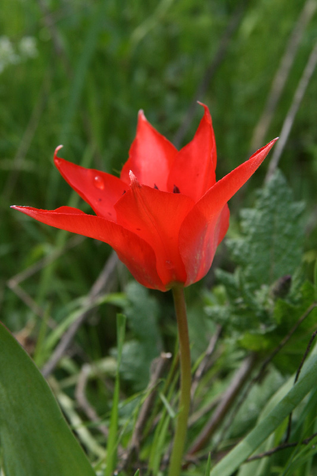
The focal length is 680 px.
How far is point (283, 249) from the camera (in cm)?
28.7
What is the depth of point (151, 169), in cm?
24.2
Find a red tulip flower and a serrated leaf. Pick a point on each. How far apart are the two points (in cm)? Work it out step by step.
Red tulip flower: pixel (156, 204), depth: about 19.9 cm
Serrated leaf: pixel (269, 235), depth: about 29.0 cm
Gap in the image plane: about 4.8 cm
Depth gap = 29.0 - 19.9 = 9.1 cm
Total distance = sqrt(gap in the image plane^2 + depth gap^2) = sqrt(4.8^2 + 9.1^2) = 10.3 cm
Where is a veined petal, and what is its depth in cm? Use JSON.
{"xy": [106, 234], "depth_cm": 20.1}
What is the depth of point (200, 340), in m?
0.37
